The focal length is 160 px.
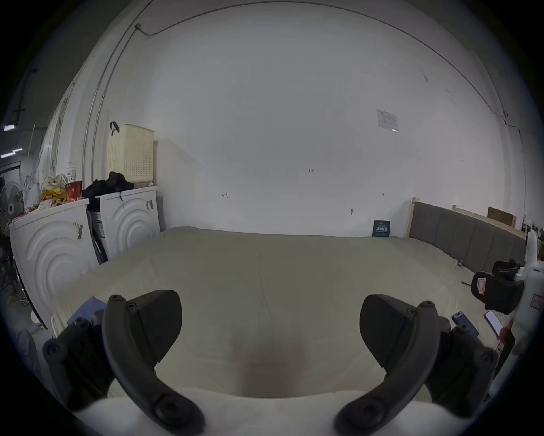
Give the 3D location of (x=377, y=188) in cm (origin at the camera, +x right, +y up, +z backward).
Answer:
(82.5, 24.1, -107.8)

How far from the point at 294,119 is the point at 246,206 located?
73.8 centimetres

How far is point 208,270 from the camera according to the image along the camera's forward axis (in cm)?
61.7

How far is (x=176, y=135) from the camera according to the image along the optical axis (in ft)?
3.603

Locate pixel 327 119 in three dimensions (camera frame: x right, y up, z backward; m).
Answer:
(0.411, 0.729, -0.999)

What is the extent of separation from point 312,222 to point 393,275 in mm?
699

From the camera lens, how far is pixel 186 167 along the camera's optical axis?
1156 mm

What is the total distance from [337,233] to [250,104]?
1191 mm

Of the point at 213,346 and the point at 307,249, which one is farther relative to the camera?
the point at 307,249

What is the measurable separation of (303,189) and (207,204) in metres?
0.752

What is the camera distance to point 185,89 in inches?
39.10

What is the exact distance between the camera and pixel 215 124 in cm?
106.5

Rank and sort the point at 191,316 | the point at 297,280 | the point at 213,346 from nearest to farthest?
the point at 213,346 → the point at 191,316 → the point at 297,280

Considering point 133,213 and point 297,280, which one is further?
point 133,213

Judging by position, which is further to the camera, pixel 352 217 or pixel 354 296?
pixel 352 217

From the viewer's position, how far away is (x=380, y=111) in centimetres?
93.0

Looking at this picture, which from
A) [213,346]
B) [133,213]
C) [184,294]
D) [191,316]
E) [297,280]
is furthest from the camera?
[133,213]

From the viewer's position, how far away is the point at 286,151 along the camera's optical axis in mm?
1079

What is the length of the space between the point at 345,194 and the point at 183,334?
1.220m

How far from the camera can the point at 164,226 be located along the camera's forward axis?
1.294 meters

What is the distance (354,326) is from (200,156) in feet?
4.493

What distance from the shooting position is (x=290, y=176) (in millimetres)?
1117

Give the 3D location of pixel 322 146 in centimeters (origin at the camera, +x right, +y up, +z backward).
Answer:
(36.4, 51.9, -105.0)
